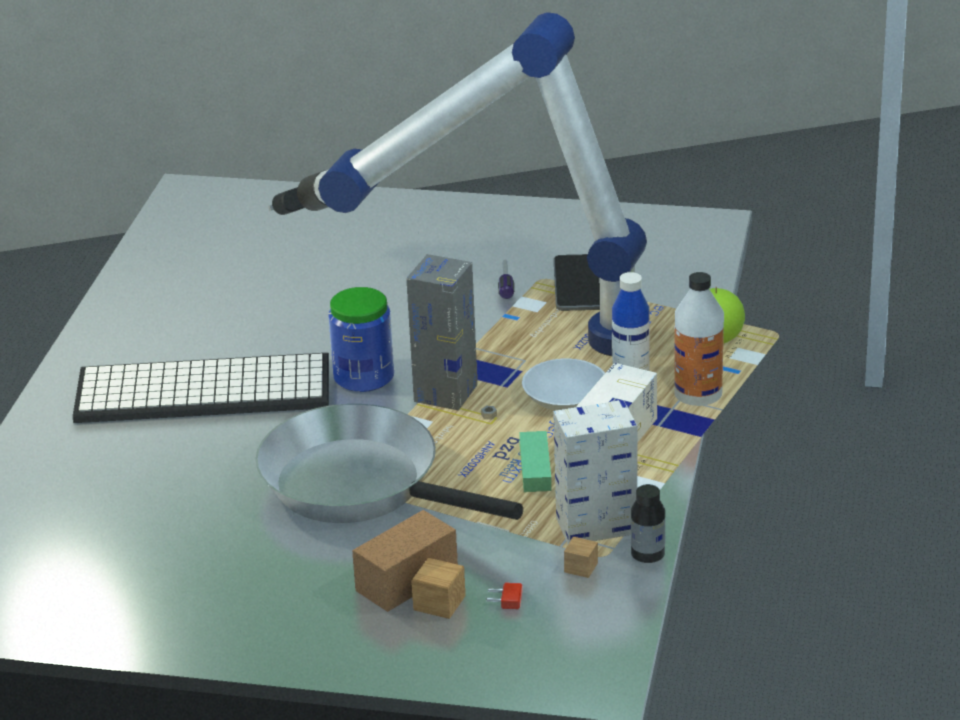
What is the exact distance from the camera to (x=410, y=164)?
572.5 centimetres

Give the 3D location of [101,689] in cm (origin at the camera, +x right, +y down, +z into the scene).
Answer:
(-37.7, 32.8, 239.8)

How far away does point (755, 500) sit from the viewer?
4636mm

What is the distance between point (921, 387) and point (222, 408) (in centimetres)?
202.8

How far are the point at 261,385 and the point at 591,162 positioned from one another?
1.844 feet

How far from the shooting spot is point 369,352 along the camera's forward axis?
3.370 metres

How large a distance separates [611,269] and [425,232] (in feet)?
1.610

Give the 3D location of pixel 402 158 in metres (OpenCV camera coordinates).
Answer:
(-0.108, -0.280, 3.343)

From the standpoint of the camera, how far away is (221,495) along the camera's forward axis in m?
3.209

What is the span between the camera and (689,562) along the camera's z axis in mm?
4478

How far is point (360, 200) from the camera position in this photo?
131.94 inches

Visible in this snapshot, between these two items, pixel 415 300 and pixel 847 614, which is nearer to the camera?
pixel 415 300

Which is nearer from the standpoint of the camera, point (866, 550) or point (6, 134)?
point (866, 550)

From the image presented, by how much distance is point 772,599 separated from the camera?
14.355 ft

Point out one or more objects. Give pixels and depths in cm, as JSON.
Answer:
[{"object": "bottle", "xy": [648, 525], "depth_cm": 301.8}, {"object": "block", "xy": [535, 461], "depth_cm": 320.8}]

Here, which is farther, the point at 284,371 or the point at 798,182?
the point at 798,182

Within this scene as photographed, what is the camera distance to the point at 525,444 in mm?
3243

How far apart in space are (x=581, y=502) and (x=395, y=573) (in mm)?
262
